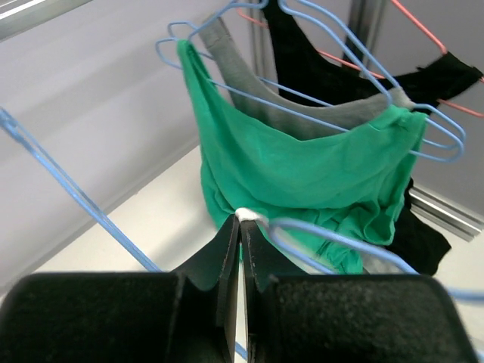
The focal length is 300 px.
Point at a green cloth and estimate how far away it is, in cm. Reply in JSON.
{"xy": [342, 183], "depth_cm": 37.1}
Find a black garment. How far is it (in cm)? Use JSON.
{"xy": [305, 72], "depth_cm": 46.5}
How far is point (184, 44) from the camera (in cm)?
37.5
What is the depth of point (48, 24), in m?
0.437
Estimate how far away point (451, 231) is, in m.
0.552
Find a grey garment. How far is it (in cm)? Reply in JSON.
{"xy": [350, 115], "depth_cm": 32.7}
